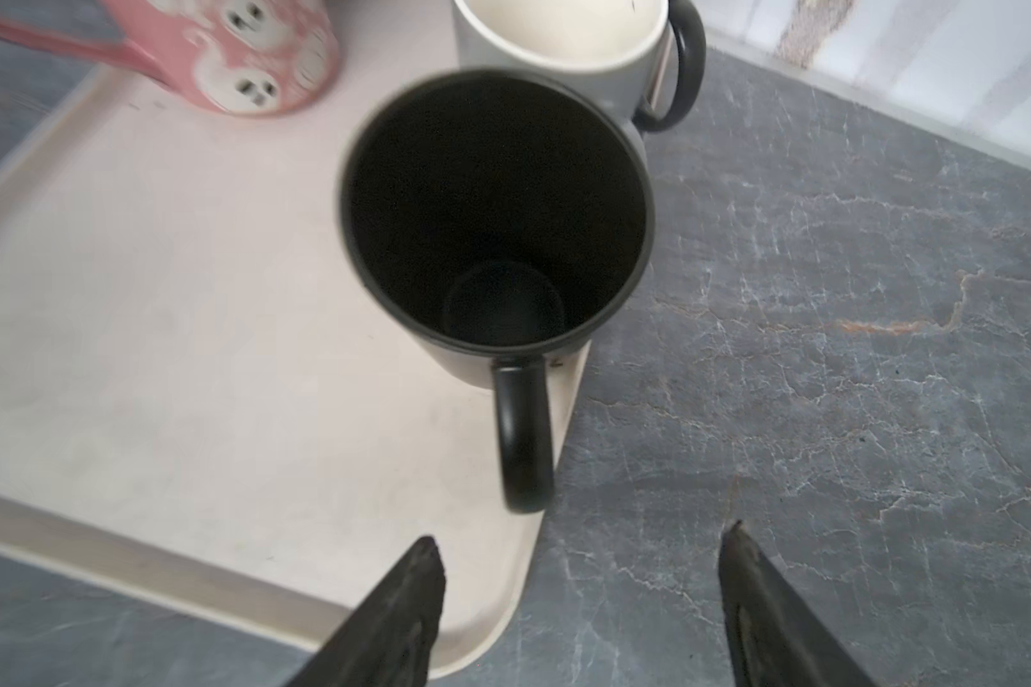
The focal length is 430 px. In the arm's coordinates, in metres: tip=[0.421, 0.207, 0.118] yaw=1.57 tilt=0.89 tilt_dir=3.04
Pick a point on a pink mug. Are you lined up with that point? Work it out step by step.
Pink mug: pixel (219, 13)
Where the gripper would land if lowered vertically: (544, 541)
Error right in the image ≈ -0.145 m
Error up in the image ≈ 0.189 m
Image right, in the arm's axes = (cos(yaw), sin(yaw)) = (cos(1.57), sin(1.57)) = (0.001, 1.000)
Image up, in the arm's axes = (-sin(yaw), cos(yaw)) = (-1.000, 0.001)
Move = error right · image right + error up · image up = -0.145 · (0.001, 1.000) + 0.189 · (-1.000, 0.001) = (-0.189, -0.145) m
New position = tip + move = (0.421, 0.207) + (-0.189, -0.145) = (0.232, 0.062) m
Distance to move = √((-0.189)² + (-0.145)²) = 0.238 m
Lined up (within 0.02 m)? 0.238 ≥ 0.02, so no
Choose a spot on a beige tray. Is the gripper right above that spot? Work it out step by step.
Beige tray: pixel (211, 439)
Where the gripper would land if lowered vertically: (544, 541)
Error right in the image ≈ -0.138 m
Error up in the image ≈ 0.037 m
Image right, in the arm's axes = (cos(yaw), sin(yaw)) = (cos(1.57), sin(1.57)) = (0.001, 1.000)
Image up, in the arm's axes = (-sin(yaw), cos(yaw)) = (-1.000, 0.001)
Move = error right · image right + error up · image up = -0.138 · (0.001, 1.000) + 0.037 · (-1.000, 0.001) = (-0.037, -0.138) m
New position = tip + move = (0.421, 0.207) + (-0.037, -0.138) = (0.384, 0.069) m
Distance to move = √((-0.037)² + (-0.138)²) = 0.143 m
Lined up (within 0.02 m)? 0.143 ≥ 0.02, so no
